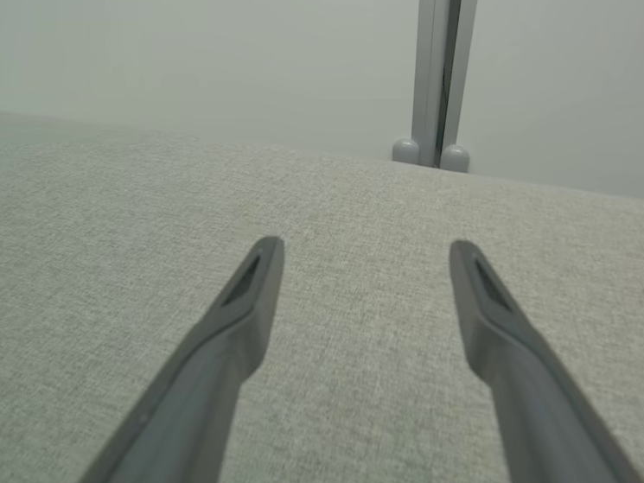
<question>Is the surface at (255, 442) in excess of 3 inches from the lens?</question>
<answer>Yes</answer>
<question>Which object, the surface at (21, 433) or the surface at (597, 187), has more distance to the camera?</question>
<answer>The surface at (597, 187)</answer>
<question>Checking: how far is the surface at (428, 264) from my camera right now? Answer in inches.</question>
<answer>8.3 inches</answer>
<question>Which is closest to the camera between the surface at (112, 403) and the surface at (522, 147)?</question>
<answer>The surface at (112, 403)</answer>
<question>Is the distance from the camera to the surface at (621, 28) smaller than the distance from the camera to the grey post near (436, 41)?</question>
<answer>Yes</answer>
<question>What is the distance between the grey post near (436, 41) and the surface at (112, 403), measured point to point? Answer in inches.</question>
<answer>19.6 inches</answer>
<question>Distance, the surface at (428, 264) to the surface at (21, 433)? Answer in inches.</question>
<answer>6.9 inches</answer>
